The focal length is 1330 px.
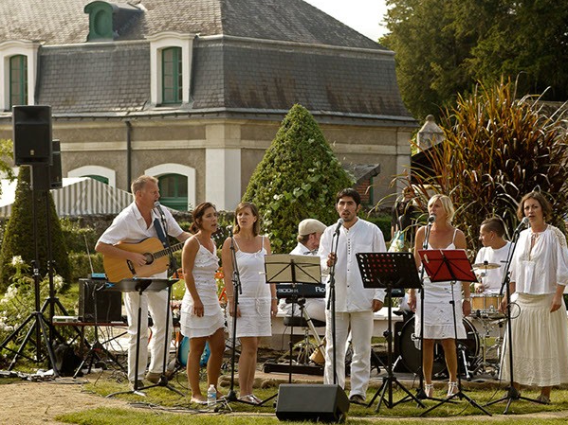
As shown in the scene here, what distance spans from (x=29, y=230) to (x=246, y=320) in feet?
41.1

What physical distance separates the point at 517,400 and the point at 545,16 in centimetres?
3003

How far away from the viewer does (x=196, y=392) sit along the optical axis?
1139 cm

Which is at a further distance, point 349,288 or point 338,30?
point 338,30

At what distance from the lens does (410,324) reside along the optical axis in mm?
12980

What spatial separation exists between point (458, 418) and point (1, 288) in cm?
1453

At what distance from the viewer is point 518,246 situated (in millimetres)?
11483

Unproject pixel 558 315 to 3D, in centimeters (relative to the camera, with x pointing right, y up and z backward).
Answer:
(237, -89, -1149)

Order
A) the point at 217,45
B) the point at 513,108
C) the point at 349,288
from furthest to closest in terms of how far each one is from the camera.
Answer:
the point at 217,45, the point at 513,108, the point at 349,288

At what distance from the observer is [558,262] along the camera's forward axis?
36.8 ft

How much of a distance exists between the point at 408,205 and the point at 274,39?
18.0 metres

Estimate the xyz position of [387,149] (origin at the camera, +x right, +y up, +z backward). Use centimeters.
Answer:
(270, 166, -3489)

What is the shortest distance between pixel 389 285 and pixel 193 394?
2.01m

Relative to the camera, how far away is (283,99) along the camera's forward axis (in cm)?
3300

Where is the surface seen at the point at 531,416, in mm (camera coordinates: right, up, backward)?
(1987, -1637, -10704)

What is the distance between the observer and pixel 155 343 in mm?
12663

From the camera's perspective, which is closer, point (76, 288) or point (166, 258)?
point (166, 258)

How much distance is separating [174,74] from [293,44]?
304cm

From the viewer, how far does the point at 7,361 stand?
1451 cm

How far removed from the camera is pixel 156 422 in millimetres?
10186

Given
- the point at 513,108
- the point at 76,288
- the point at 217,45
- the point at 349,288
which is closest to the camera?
the point at 349,288

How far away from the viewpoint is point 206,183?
3254 centimetres

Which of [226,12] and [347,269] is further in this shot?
[226,12]
